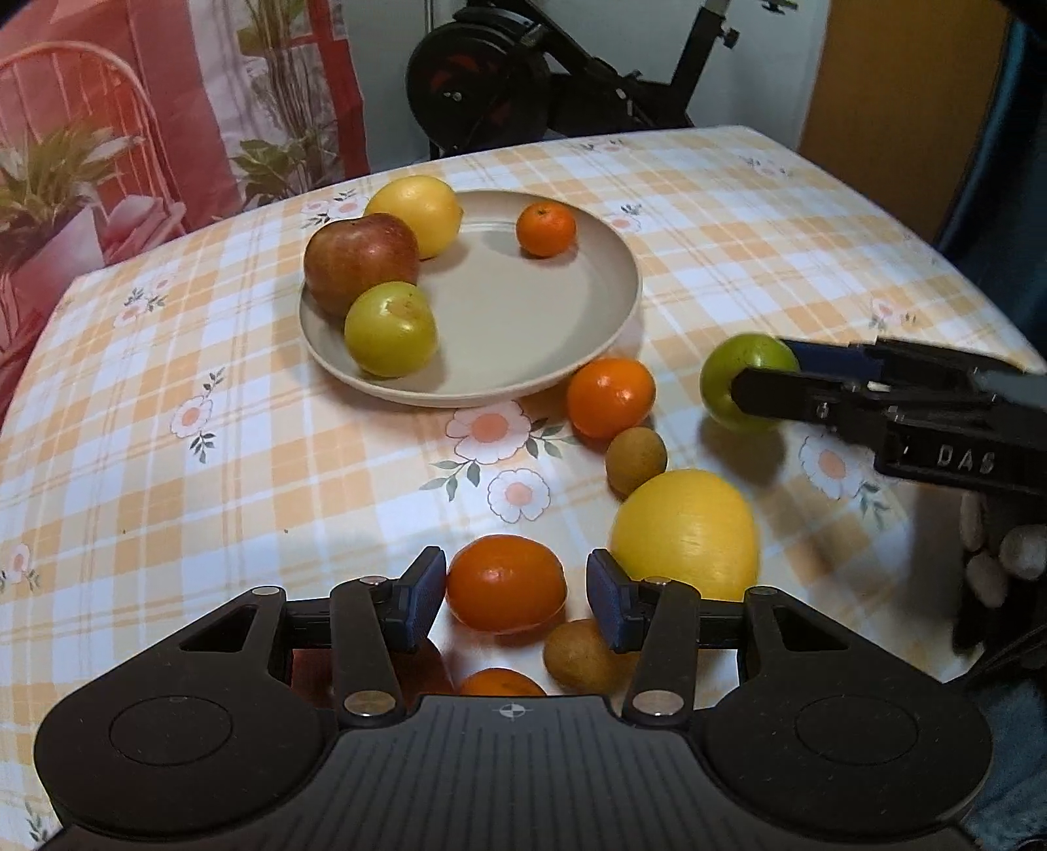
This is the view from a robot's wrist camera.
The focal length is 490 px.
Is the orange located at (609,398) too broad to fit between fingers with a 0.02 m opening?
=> Yes
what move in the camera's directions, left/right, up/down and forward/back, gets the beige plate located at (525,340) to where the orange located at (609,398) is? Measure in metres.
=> 0.035 m right, 0.037 m down and 0.055 m back
